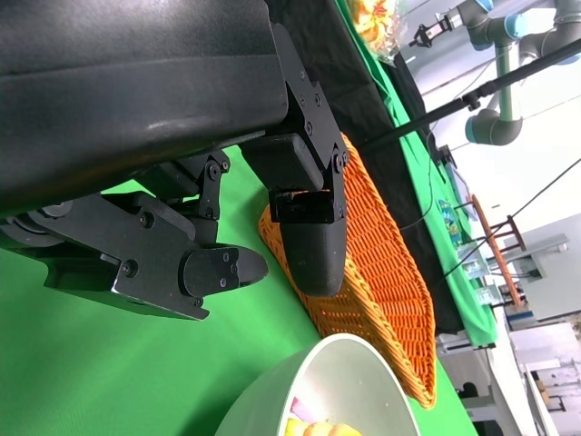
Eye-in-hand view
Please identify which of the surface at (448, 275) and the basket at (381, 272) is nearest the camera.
the basket at (381, 272)

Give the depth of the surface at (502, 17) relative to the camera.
1.112 m

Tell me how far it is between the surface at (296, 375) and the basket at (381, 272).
0.322 m

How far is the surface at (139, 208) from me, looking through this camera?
0.089 m

